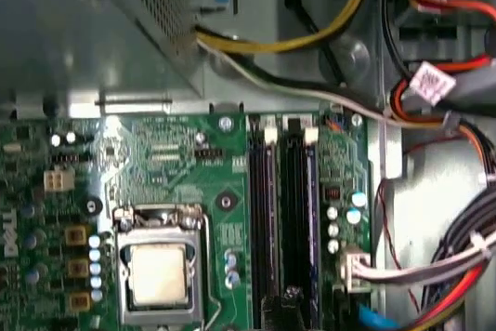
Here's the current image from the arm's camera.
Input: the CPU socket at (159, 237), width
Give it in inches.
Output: 1.8 inches
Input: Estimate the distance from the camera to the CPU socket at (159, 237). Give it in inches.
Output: 7.9 inches
